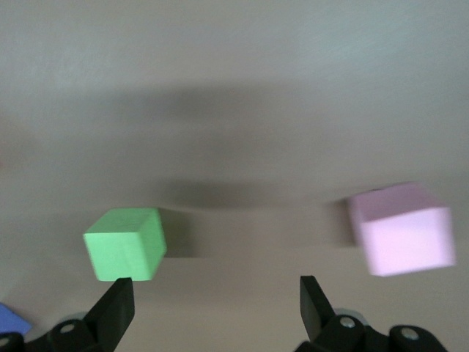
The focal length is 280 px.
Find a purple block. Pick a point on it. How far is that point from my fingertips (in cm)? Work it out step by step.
Where the fingertips would meet: at (217, 280), depth ≈ 16.4 cm
Purple block: at (401, 223), depth ≈ 24.6 cm
Forward = object depth − fingertip depth = 24.6 − 16.4 = 8.2 cm
Right of the fingertips ≈ 15.5 cm
Down from the fingertips ≈ -1.9 cm
Straight-line distance = √(forward² + right² + down²) = √(8.2² + 15.5² + (-1.9)²) = 17.6 cm
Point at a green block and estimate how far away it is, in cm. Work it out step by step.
Pixel: (126, 243)
Edges: (86, 244), (165, 244)
Apparent size = 165 − 86 = 79 px
Physical size ≈ 8.8 cm
Distance = focal length × physical size ÷ apparent size = 280 × 8.8 ÷ 79 = 31.2 cm
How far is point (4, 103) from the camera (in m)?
0.314
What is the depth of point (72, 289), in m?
0.402
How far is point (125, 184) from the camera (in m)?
0.330
